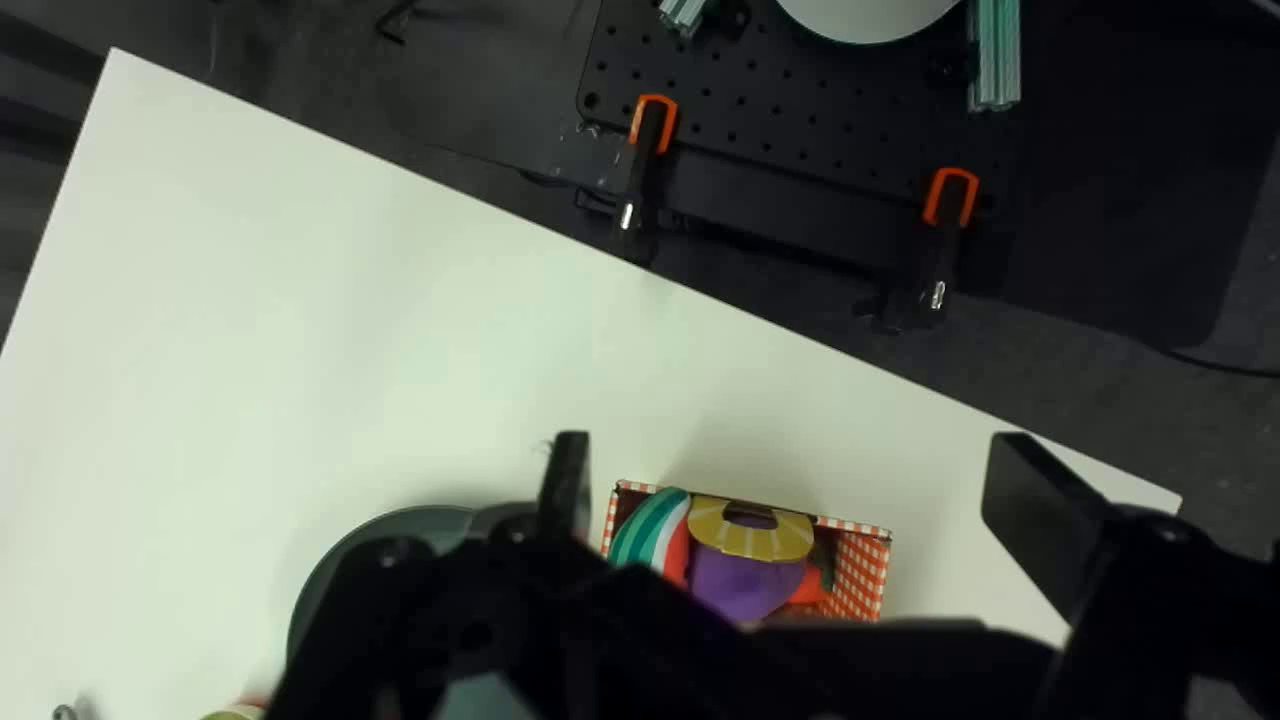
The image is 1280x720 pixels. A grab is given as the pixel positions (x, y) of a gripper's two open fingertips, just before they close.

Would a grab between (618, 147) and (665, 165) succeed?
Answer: Yes

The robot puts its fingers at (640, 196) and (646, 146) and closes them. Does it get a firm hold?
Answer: No

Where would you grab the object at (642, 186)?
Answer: [[620, 164], [667, 177]]

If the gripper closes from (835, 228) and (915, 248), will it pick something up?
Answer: No

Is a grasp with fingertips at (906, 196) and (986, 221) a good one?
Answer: Yes

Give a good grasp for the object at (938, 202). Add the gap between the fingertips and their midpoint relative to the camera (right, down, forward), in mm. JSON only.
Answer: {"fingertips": [[905, 243], [964, 259]], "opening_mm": 42, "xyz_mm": [203, -77, 511]}

